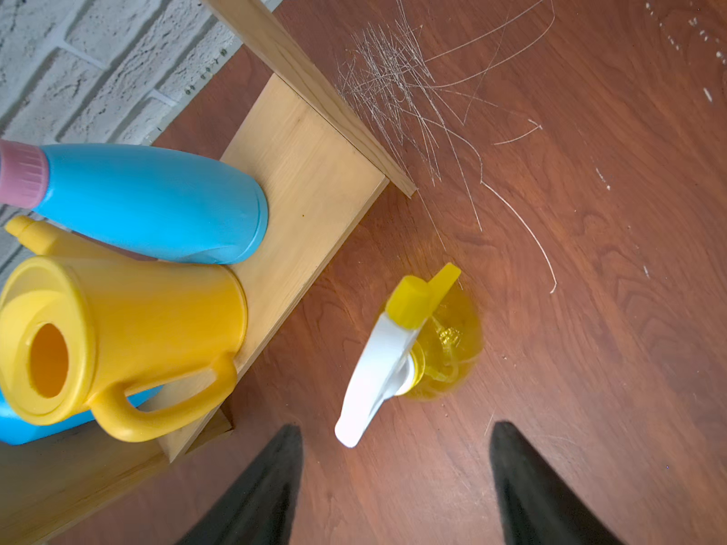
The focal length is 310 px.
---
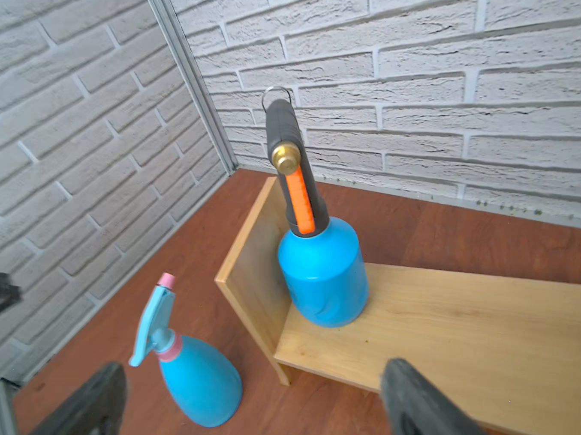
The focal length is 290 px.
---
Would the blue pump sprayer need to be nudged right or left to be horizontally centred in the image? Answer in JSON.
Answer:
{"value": "right"}
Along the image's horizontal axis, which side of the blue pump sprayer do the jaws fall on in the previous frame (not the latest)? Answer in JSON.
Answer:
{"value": "right"}
